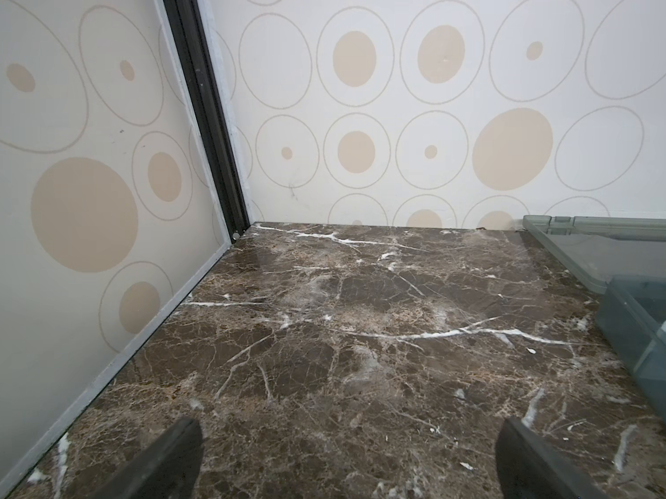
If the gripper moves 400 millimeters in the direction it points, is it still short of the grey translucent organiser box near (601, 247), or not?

no

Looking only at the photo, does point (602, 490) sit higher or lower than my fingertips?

lower

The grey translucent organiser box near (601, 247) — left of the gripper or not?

no

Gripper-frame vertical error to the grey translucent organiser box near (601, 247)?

69 millimeters down

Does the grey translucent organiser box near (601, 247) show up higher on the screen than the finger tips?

yes

